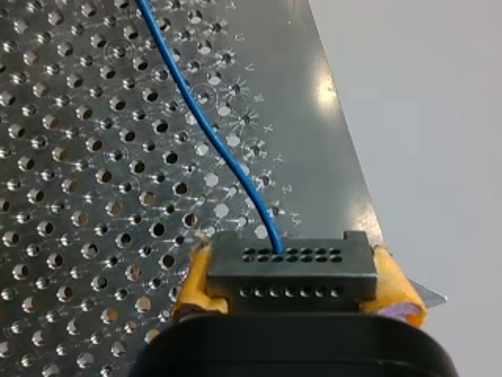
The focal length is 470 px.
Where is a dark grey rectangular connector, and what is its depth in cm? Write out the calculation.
Location: (317, 278)
Opposite edges: (209, 273), (375, 271)
Size in pixels = √((375 − 209)² + (273 − 271)²) = 166 px
True size ≈ 3.7 cm
Depth = focal length × true size ÷ size in pixels = 470 × 3.7 ÷ 166 = 10.5 cm
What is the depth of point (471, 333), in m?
0.32
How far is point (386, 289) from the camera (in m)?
0.11
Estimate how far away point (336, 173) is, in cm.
29.7
